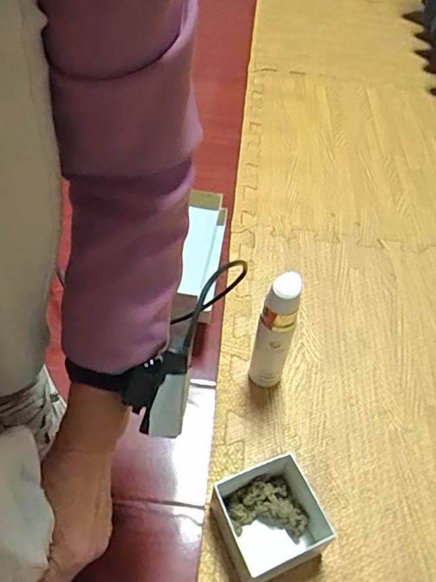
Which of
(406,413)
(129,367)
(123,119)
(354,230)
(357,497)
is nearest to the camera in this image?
(123,119)

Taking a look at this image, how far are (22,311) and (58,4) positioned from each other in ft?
0.59

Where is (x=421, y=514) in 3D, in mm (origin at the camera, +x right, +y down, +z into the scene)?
(214, 235, 518)

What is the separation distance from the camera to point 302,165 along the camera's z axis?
904mm

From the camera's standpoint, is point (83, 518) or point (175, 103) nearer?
point (175, 103)

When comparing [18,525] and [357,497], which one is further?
[357,497]

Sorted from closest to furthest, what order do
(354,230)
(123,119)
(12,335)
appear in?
(123,119), (12,335), (354,230)

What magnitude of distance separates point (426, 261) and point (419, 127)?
0.36m

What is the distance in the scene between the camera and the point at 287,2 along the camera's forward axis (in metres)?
1.40

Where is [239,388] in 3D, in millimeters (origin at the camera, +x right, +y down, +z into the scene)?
(27, 120, 604)

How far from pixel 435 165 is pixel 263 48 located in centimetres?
53.3

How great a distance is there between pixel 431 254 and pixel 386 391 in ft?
0.90

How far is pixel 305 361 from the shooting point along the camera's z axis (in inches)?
24.88

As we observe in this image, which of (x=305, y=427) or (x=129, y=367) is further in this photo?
(x=305, y=427)

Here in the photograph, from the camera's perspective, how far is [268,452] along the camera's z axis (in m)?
0.55

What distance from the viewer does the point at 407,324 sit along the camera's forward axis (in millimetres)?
678

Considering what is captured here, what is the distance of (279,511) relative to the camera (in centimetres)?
49.5

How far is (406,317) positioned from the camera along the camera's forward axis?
684mm

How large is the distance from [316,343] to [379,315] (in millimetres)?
106

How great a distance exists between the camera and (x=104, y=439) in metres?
0.38

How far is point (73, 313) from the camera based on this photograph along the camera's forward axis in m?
0.37

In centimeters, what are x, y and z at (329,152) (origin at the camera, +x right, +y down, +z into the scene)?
(21.1, -26.2, 92.7)

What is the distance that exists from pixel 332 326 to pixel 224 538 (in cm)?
30.8
